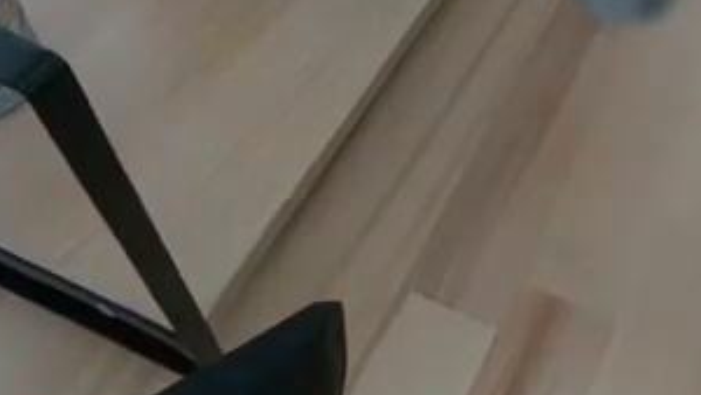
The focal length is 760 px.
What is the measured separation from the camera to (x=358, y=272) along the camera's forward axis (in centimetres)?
33.6

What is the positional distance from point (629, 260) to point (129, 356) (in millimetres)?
215

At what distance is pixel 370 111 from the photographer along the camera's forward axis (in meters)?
0.383

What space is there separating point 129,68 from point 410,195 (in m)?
0.130

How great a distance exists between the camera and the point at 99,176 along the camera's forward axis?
188mm

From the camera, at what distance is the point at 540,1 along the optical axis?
42.2cm

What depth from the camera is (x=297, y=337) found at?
94mm

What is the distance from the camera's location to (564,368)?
0.307m

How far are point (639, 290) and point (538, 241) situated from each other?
5.1 cm

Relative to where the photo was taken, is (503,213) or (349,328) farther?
(503,213)

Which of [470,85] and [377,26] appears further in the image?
[470,85]

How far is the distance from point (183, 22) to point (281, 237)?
0.341ft

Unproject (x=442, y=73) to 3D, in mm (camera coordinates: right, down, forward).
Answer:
(49, -65, 395)

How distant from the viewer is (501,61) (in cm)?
39.8

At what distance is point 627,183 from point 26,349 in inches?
10.57

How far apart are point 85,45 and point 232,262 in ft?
0.411

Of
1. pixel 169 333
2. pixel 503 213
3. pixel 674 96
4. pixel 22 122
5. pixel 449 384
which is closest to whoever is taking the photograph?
pixel 169 333

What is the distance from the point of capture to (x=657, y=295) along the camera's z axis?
1.055 ft

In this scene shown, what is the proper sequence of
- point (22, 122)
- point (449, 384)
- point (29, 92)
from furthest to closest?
point (22, 122)
point (449, 384)
point (29, 92)

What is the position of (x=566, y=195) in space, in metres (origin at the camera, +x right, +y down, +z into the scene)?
(0.104, -0.001, 0.352)

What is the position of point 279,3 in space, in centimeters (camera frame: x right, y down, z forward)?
(-3.0, -8.9, 36.1)

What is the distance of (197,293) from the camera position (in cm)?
28.5

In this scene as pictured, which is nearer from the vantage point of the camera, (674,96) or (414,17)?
(414,17)
